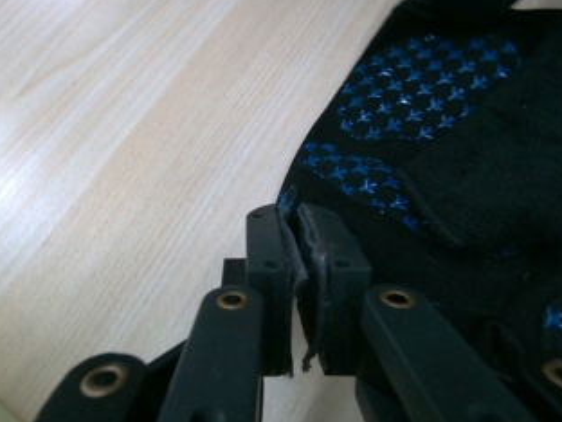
<question>Along the viewing direction, how far away is the spot at x=510, y=174?</question>
<answer>98 millimeters</answer>
<question>How far does the spot at x=181, y=320 lie from the point of view of this shot?</question>
<answer>118 millimeters</answer>
<question>The spot at x=148, y=159 — depth?</question>
<answer>146 millimeters</answer>
<question>Tell me the distance from the viewpoint to the spot at x=44, y=24.</question>
<answer>196 millimeters</answer>
<question>Figure out whether the spot at x=206, y=38 or the spot at x=200, y=217 is nearer the camera.</question>
<answer>the spot at x=200, y=217</answer>
<question>What's the range from the camera to the spot at x=71, y=256?</question>
<answer>133 millimeters</answer>
<question>What's the spatial distance between the spot at x=148, y=159 and the spot at x=206, y=38?</question>
<answer>64 millimeters</answer>
